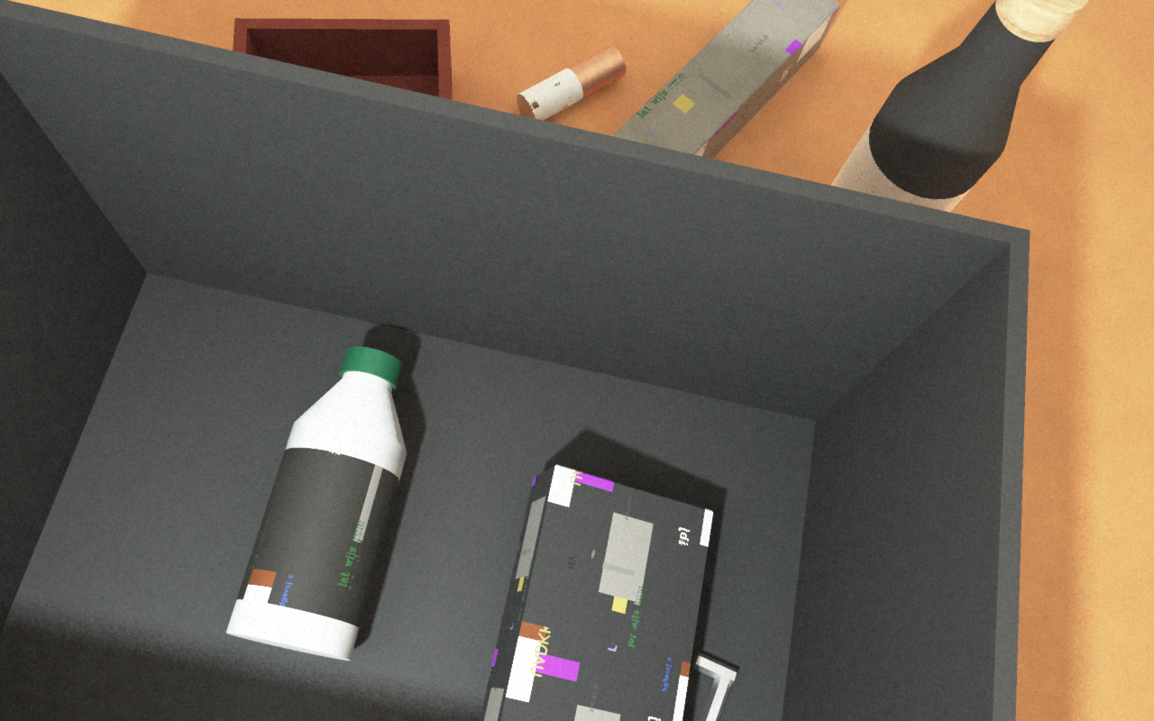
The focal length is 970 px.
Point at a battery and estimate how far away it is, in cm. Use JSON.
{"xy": [572, 84], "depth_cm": 59.6}
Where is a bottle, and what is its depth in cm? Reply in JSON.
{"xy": [326, 515], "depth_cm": 44.9}
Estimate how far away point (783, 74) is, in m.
0.610
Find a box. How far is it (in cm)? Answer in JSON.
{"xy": [732, 77], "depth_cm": 57.9}
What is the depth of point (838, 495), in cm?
48.1
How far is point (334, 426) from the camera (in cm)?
46.4
